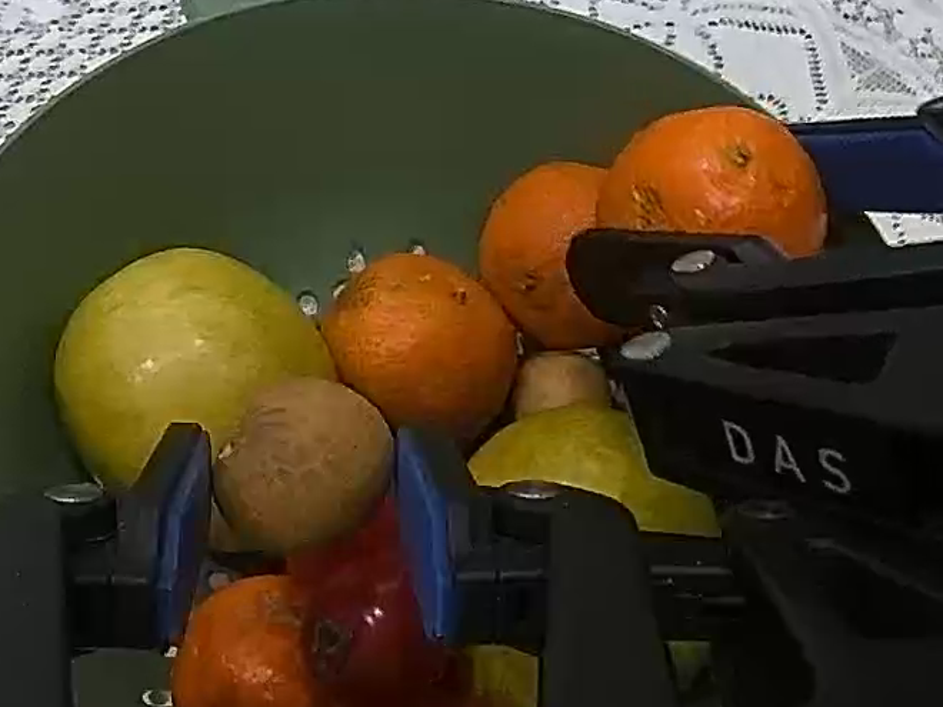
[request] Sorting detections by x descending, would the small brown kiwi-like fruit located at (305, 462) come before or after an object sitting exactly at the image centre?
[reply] after
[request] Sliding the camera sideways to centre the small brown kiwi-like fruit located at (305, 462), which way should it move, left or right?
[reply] left
